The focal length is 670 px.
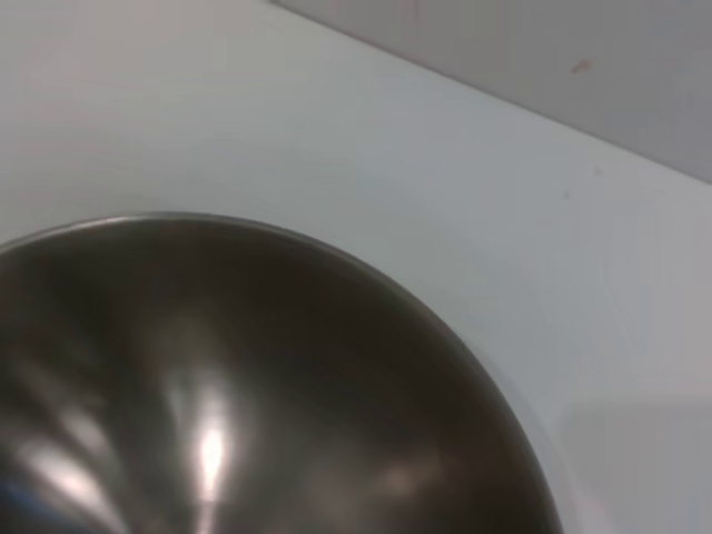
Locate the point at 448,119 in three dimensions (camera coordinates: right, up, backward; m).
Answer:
(0.044, 0.077, -0.348)

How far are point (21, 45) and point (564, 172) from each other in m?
0.28

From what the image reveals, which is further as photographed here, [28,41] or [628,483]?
[28,41]

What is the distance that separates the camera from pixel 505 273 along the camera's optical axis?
303 mm

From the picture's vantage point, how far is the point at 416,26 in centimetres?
34.8

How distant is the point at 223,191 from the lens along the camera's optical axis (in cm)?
31.1

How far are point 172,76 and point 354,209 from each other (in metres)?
0.12

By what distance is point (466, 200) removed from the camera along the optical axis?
12.65 inches

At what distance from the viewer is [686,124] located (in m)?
0.33

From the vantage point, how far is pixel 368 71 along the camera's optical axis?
359 mm

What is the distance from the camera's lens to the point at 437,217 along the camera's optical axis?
315 mm

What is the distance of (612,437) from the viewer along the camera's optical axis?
10.51 inches

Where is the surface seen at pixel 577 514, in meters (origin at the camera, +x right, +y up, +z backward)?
(0.079, -0.090, -0.250)

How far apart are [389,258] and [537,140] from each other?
0.353ft

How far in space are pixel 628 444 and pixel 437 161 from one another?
154 millimetres

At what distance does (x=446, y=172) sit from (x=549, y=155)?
0.180 ft

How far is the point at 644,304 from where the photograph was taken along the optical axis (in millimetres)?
300

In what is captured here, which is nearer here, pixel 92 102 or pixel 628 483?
pixel 628 483

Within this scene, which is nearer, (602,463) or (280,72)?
(602,463)

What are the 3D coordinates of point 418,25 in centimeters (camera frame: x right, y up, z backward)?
(2.8, 12.5, -34.7)

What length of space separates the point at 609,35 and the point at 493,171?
0.08m
